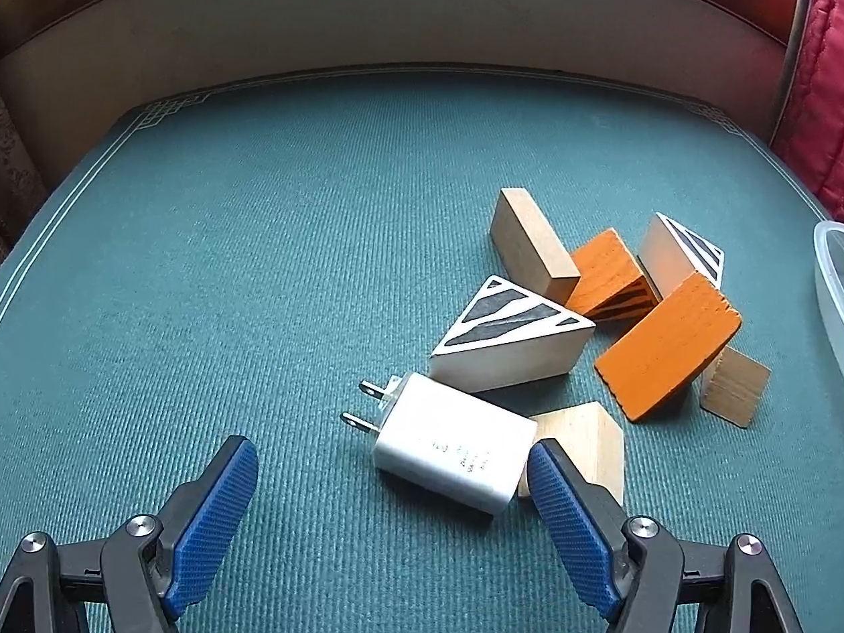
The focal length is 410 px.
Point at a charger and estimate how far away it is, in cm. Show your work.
Location: (457, 445)
Edge pixels: (379, 412), (522, 472)
Apparent span = sqrt((522 - 379)^2 + (472 - 412)^2) = 155 px
Real span: about 4.5 cm
Depth = focal length * real span / apparent span = 410 * 4.5 / 155 = 11.9 cm
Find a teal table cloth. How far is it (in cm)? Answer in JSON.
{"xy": [253, 249], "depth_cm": 19.9}
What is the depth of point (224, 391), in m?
0.150
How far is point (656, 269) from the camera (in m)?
0.174
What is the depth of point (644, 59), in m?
0.347
